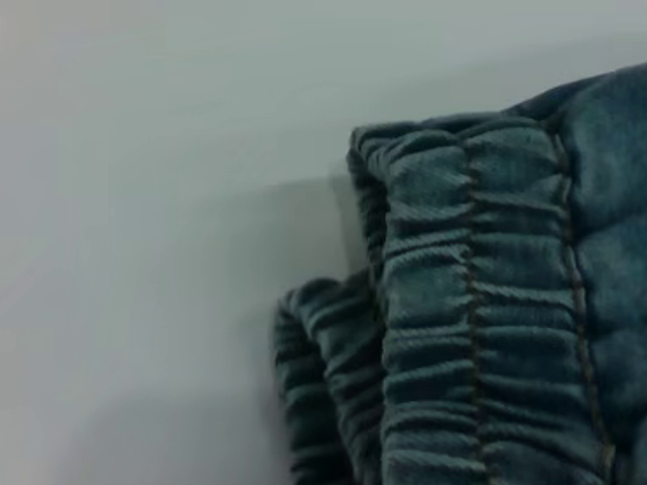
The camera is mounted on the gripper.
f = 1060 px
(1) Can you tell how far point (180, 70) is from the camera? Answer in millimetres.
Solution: 311 mm
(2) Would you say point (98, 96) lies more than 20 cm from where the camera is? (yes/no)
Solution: yes
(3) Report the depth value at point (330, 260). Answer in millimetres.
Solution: 275 mm
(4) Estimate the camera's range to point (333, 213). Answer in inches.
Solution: 11 in
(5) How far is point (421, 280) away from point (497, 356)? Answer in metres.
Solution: 0.02 m
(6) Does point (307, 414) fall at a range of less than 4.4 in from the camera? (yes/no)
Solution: no
